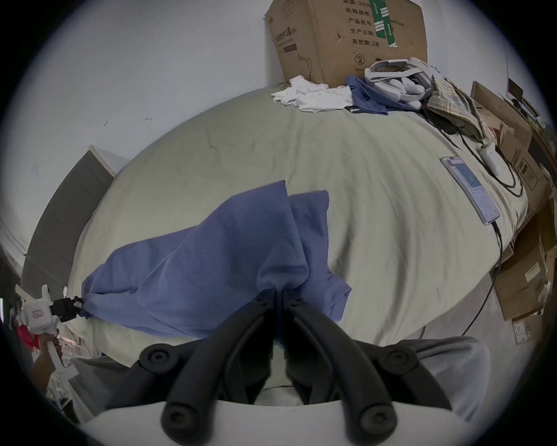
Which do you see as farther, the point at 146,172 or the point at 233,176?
the point at 146,172

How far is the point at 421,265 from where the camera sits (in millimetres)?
129

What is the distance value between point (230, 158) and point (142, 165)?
616mm

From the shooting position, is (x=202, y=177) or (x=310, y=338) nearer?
(x=310, y=338)

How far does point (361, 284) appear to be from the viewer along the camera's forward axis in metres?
0.141

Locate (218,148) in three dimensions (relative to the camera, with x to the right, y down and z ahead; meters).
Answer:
(-0.151, -0.187, 0.370)

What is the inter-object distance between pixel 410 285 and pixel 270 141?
0.341m

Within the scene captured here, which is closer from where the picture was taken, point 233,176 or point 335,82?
point 233,176

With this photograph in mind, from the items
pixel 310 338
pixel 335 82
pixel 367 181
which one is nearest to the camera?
pixel 310 338

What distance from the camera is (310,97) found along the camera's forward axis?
1.215 feet

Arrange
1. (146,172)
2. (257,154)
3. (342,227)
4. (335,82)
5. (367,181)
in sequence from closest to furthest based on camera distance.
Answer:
(342,227) → (367,181) → (257,154) → (335,82) → (146,172)

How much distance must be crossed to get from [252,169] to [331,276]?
21.9cm

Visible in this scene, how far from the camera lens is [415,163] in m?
0.202

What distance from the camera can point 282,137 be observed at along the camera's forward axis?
320 mm

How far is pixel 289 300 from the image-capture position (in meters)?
0.093

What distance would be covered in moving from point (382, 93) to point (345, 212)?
42.4 centimetres

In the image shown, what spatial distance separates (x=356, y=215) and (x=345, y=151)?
0.136m

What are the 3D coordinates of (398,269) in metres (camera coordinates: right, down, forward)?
(0.123, 0.047, 0.136)

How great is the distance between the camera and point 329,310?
0.411 ft

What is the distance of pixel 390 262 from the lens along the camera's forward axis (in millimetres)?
142

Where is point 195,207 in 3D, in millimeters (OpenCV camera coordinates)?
(-145, -28, 264)

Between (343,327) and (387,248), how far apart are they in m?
0.094

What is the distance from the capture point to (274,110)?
1.447ft
